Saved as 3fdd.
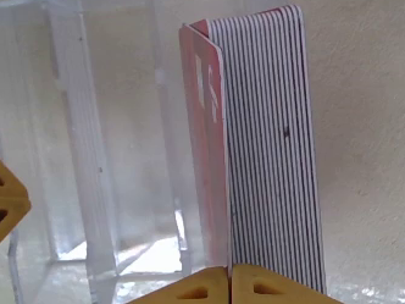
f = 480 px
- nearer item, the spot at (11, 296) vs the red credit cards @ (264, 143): The red credit cards @ (264, 143).
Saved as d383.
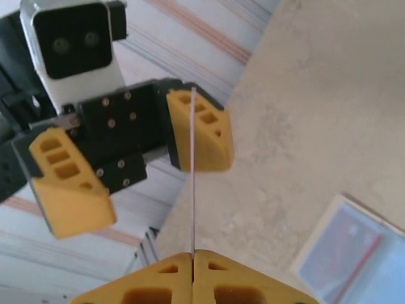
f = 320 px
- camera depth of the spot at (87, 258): 754 mm.
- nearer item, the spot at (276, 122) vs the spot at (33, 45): The spot at (33, 45).
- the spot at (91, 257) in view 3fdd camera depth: 202 mm.
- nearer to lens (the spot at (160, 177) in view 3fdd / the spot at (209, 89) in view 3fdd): The spot at (209, 89) in view 3fdd.
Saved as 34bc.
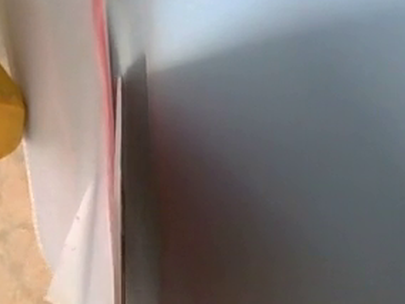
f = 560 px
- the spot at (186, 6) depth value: 95 mm.
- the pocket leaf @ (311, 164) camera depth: 82 mm.
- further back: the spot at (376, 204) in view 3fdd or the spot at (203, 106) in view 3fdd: The spot at (376, 204) in view 3fdd.
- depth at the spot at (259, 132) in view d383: 551 mm.
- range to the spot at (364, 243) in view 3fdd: 174 mm.
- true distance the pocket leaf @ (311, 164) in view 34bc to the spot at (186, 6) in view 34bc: 34 mm.
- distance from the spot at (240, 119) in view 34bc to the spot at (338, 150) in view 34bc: 18 mm.
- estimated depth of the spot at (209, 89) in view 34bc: 95 mm.
